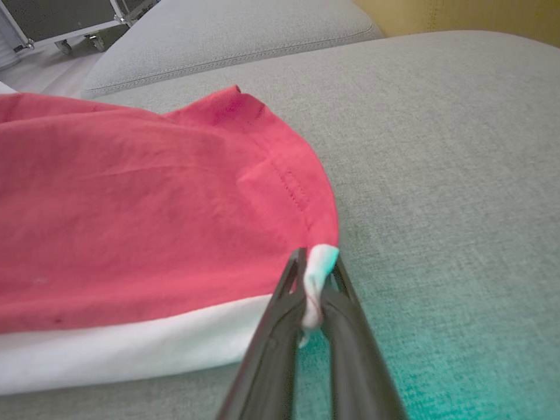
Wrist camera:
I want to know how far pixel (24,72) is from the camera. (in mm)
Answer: 2287
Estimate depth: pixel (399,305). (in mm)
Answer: 97
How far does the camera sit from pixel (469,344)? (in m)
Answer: 0.084
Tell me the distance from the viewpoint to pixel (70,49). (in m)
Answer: 2.405
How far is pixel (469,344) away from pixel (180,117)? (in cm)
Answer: 17.2
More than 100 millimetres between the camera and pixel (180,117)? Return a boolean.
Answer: true
